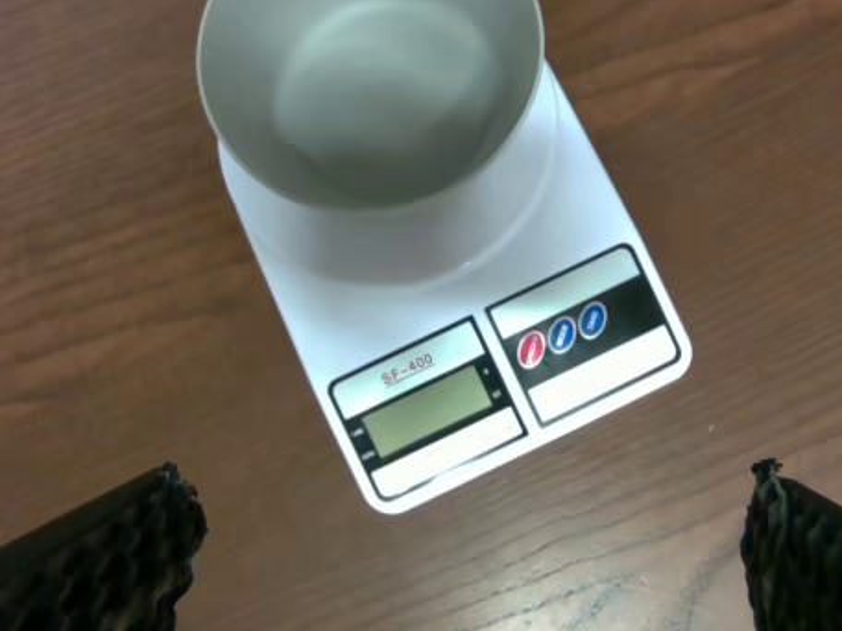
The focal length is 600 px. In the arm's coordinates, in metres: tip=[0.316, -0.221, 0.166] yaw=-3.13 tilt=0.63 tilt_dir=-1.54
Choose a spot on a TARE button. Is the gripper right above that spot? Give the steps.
TARE button: at (560, 336)
Spot straight below the gripper: (480, 446)
Gap right in the picture ~ 0.034 m
Gap up in the picture ~ 0.046 m
Picture right, in the arm's axes = (cos(yaw), sin(yaw)) = (cos(-3.13), sin(-3.13)) = (-1.000, -0.012)
Picture up, in the arm's axes = (-sin(yaw), cos(yaw)) = (0.012, -1.000)
Move = gap right * picture right + gap up * picture up = 0.034 * (-1.000, -0.012) + 0.046 * (0.012, -1.000) = (-0.033, -0.046) m
Target = tip + move = (0.316, -0.221) + (-0.033, -0.046) = (0.283, -0.267) m
Length of the move = sqrt((-0.033)**2 + (-0.046)**2) = 0.057 m
Lined up (within 0.02 m)? 0.057 >= 0.02, so no
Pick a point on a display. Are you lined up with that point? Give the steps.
Display: at (449, 399)
Spot straight below the gripper: (480, 446)
Gap right in the picture ~ -0.013 m
Gap up in the picture ~ 0.019 m
Picture right, in the arm's axes = (cos(yaw), sin(yaw)) = (cos(-3.13), sin(-3.13)) = (-1.000, -0.012)
Picture up, in the arm's axes = (-sin(yaw), cos(yaw)) = (0.012, -1.000)
Move = gap right * picture right + gap up * picture up = -0.013 * (-1.000, -0.012) + 0.019 * (0.012, -1.000) = (0.013, -0.019) m
Target = tip + move = (0.316, -0.221) + (0.013, -0.019) = (0.329, -0.240) m
Length of the move = sqrt(0.013**2 + (-0.019)**2) = 0.023 m
Lined up (within 0.02 m)? 0.023 >= 0.02, so no
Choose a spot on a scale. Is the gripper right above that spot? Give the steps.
Scale: at (482, 320)
Spot straight below the gripper: (480, 446)
Gap right in the picture ~ 0.001 m
Gap up in the picture ~ 0.053 m
Picture right, in the arm's axes = (cos(yaw), sin(yaw)) = (cos(-3.13), sin(-3.13)) = (-1.000, -0.012)
Picture up, in the arm's axes = (-sin(yaw), cos(yaw)) = (0.012, -1.000)
Move = gap right * picture right + gap up * picture up = 0.001 * (-1.000, -0.012) + 0.053 * (0.012, -1.000) = (0.000, -0.053) m
Target = tip + move = (0.316, -0.221) + (0.000, -0.053) = (0.316, -0.274) m
Length of the move = sqrt(0.000**2 + (-0.053)**2) = 0.053 m
Lined up (within 0.02 m)? 0.053 >= 0.02, so no
